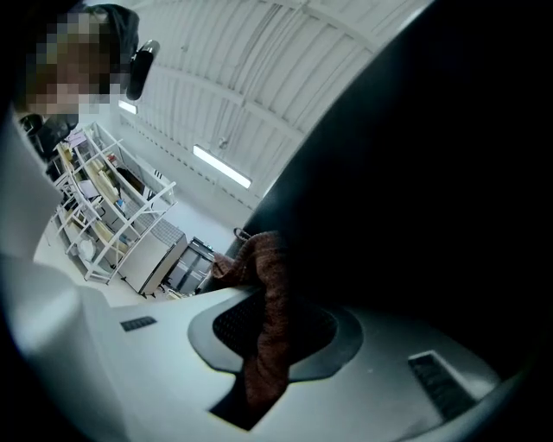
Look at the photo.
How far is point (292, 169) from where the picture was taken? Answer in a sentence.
It's roughly 0.08 m from the lens.
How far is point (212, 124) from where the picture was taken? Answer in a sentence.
It's roughly 1.79 m from the lens.
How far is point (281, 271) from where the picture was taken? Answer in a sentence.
It's roughly 0.10 m from the lens.
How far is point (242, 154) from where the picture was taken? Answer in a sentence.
It's roughly 2.05 m from the lens.
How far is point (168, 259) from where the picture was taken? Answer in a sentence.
It's roughly 2.50 m from the lens.
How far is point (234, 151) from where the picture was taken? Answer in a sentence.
It's roughly 2.06 m from the lens.
